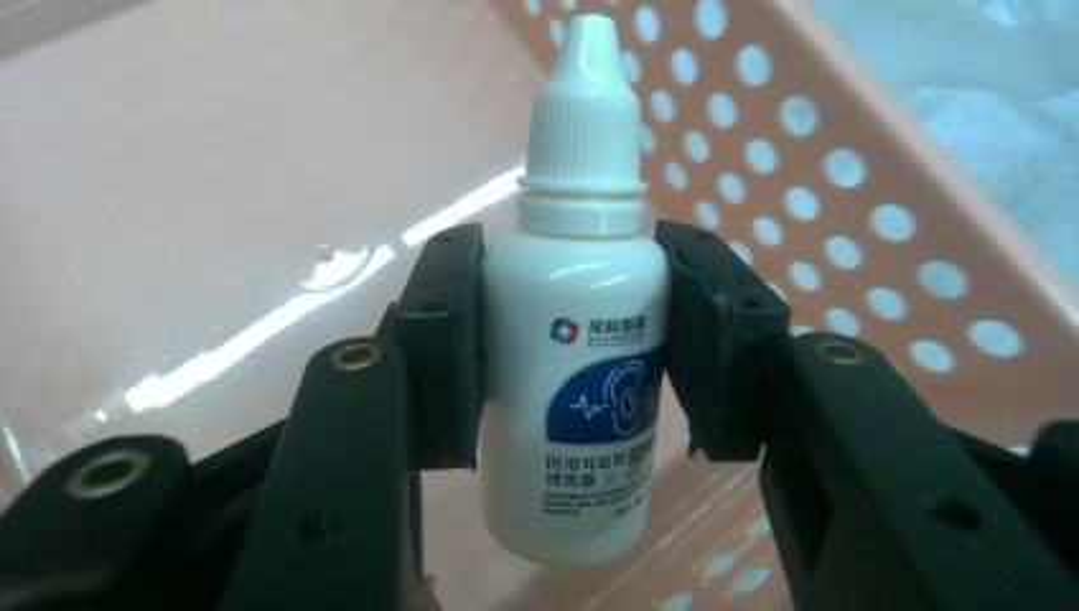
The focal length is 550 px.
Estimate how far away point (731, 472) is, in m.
0.16
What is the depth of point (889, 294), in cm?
12.5
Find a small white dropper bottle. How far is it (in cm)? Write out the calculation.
Position in the image: (578, 316)
Endpoints: (483, 285), (669, 295)
Apparent size = √((669 - 483)² + (295 - 285)²) = 186 px
Real size ≈ 3.2 cm
Depth = focal length × real size / apparent size = 550 × 3.2 / 186 = 9.5 cm
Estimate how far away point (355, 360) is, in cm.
7.9
